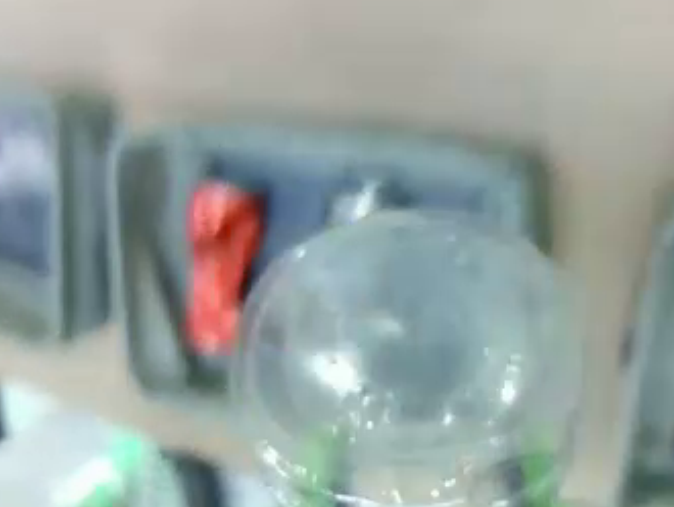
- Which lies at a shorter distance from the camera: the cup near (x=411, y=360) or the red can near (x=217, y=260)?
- The cup.
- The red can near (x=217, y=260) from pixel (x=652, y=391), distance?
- 320 millimetres.
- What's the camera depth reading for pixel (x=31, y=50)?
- 637 millimetres.
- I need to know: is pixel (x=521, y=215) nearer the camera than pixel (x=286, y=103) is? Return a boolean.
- True
